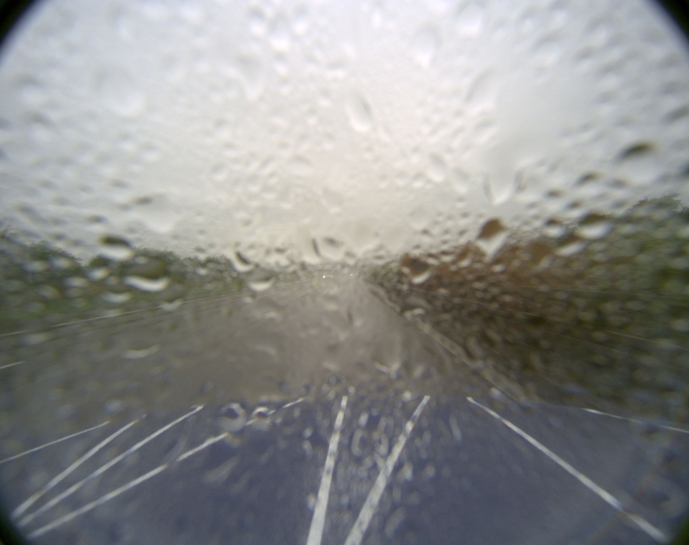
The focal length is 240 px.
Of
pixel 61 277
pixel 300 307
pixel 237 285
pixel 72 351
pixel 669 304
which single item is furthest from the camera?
pixel 237 285

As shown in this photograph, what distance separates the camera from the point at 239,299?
55.4 ft

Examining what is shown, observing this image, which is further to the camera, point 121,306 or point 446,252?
point 121,306

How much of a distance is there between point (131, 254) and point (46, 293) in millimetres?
8493

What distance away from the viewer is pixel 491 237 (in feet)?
21.3

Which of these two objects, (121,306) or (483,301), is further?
(121,306)

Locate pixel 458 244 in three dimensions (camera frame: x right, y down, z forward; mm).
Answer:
(4383, -1193, 9413)

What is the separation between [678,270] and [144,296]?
26431 mm

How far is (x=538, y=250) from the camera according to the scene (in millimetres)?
5850

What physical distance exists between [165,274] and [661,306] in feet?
106

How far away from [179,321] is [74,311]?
8.39 metres

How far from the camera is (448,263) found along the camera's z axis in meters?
8.54

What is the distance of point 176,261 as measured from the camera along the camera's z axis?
27805 millimetres

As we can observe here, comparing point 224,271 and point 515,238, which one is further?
point 224,271

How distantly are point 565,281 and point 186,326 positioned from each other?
10.1 m

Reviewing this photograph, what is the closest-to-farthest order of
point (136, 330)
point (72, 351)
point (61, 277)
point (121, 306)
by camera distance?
point (72, 351) < point (136, 330) < point (121, 306) < point (61, 277)

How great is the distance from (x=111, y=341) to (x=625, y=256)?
35.0 ft

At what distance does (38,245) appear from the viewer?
1590 centimetres

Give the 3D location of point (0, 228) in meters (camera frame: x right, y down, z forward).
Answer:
(-20.63, -2.76, 14.45)

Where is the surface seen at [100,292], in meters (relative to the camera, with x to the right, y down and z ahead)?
(-17.26, 1.22, 16.99)

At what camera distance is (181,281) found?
27495 millimetres

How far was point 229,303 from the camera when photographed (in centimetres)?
1475

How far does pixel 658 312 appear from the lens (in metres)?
2.57
